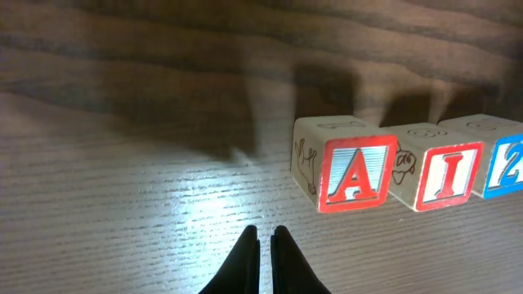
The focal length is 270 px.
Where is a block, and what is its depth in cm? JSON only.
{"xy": [344, 149], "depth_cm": 9.3}
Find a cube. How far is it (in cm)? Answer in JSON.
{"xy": [438, 153], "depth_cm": 10.5}
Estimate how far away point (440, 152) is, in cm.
10.5
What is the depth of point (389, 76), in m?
0.121
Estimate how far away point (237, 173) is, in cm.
11.9
